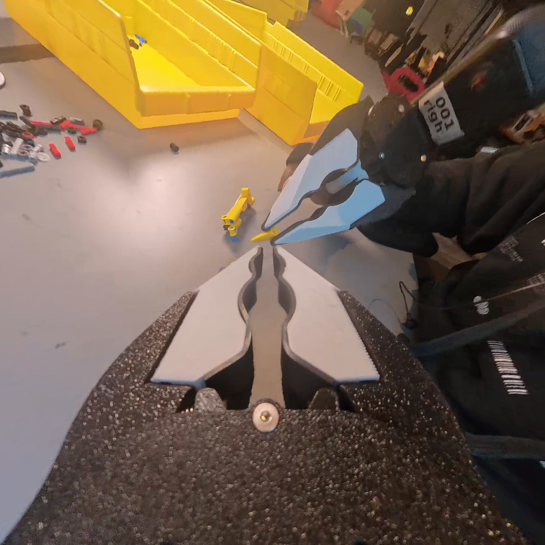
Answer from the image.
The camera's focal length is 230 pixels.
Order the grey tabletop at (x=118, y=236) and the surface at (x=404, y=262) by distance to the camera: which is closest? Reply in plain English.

The grey tabletop at (x=118, y=236) is nearer the lens.

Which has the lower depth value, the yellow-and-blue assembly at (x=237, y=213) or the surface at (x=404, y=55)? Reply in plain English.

Closer: the yellow-and-blue assembly at (x=237, y=213)

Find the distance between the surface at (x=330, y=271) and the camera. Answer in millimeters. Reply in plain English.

It's about 275mm away.

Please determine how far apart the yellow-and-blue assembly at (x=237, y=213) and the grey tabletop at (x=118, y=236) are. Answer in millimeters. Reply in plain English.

Just about 109mm.

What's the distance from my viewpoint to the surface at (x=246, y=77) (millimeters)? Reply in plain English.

That's 364mm.

